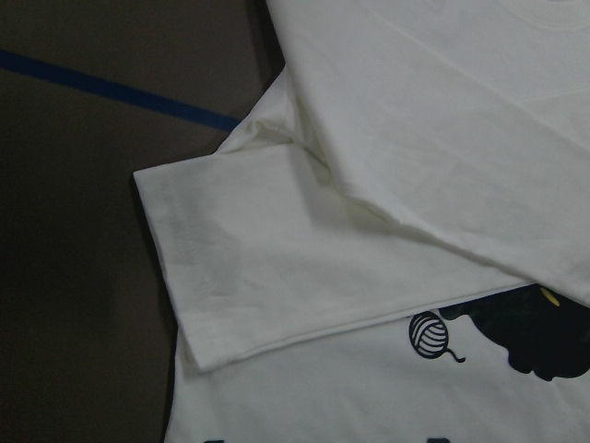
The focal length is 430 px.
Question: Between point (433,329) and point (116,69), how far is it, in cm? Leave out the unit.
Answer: 25.2

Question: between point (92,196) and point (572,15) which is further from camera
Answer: point (572,15)

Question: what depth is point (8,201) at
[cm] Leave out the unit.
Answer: 21.3

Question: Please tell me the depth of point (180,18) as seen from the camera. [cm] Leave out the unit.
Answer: 25.5

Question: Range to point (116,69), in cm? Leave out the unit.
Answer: 23.9

